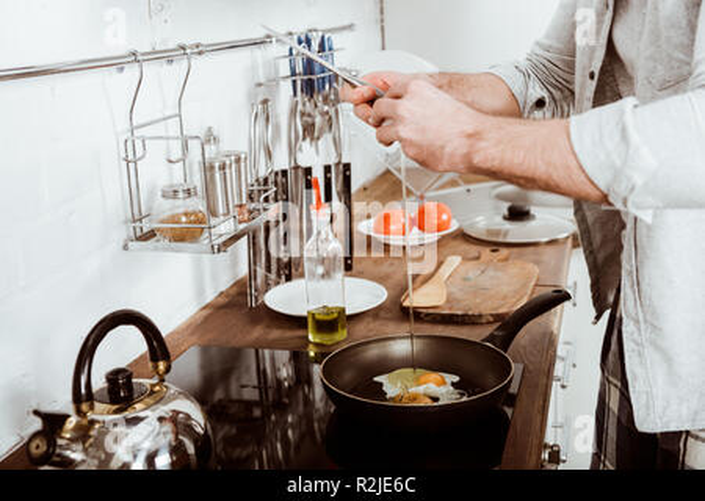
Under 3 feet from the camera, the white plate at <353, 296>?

no

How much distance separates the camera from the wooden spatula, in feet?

7.0

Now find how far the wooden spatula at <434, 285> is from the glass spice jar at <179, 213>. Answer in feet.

1.7

